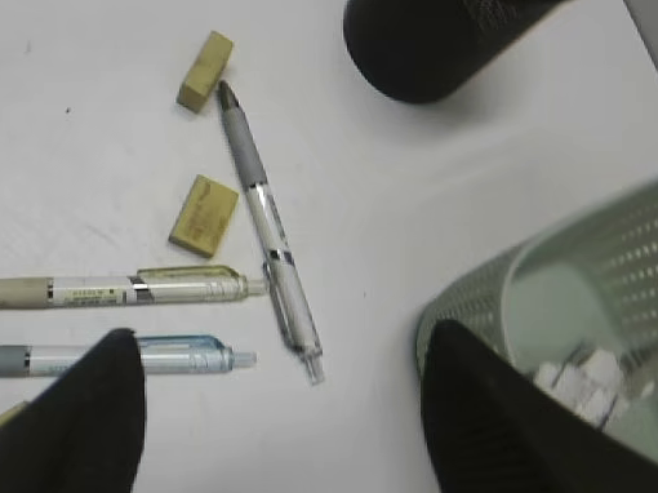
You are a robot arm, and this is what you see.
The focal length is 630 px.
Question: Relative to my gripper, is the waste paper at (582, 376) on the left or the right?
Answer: right

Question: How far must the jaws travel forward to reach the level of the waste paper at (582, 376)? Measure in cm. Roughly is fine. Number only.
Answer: 15

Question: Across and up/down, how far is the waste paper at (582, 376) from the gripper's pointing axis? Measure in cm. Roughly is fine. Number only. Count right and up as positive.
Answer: 15, -12

